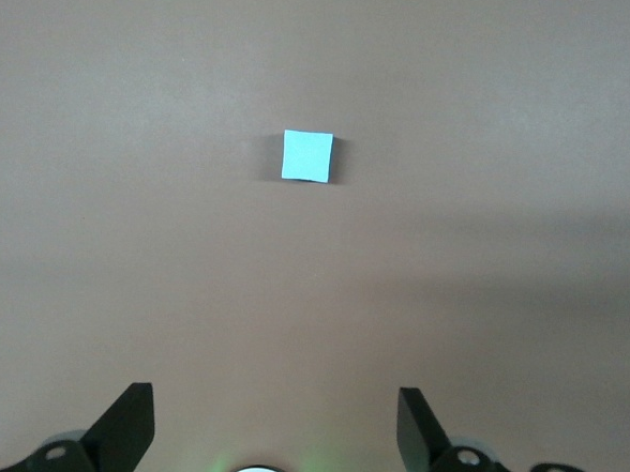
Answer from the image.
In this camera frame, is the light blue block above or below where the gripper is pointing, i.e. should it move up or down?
up
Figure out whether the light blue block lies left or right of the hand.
right
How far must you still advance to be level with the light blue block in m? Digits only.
0.370
